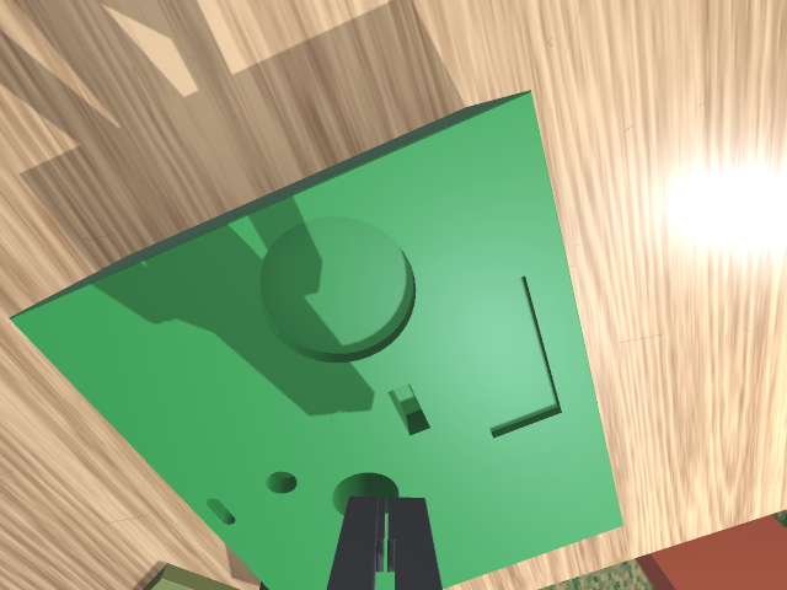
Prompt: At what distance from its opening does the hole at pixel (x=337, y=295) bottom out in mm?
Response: 6

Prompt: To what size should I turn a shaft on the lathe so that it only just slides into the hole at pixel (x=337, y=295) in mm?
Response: 49

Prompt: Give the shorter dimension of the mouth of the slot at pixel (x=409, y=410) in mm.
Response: 8

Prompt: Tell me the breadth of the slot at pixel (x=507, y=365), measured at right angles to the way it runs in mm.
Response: 28

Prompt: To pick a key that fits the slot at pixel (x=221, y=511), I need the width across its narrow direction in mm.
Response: 5

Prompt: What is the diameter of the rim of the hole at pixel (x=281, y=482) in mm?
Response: 12

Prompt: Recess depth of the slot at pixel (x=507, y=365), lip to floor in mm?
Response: 3

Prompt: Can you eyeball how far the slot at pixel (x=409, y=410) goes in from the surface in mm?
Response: 11

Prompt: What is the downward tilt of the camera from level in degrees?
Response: 66

